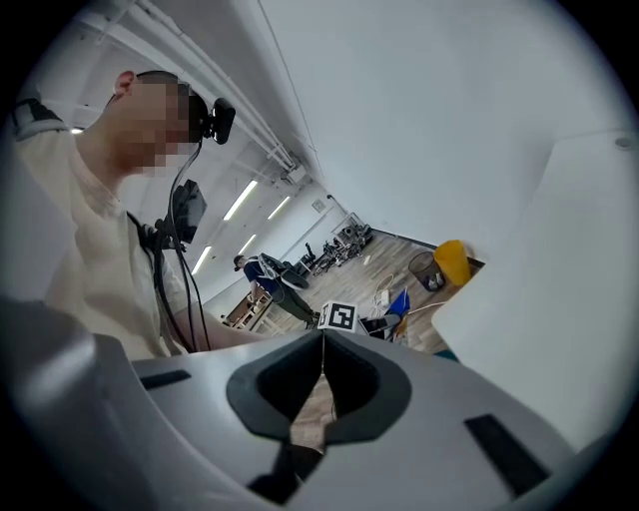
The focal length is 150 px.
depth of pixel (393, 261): 1.9 m.
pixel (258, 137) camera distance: 1.9 m.
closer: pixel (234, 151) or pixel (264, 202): Pixel (234, 151).
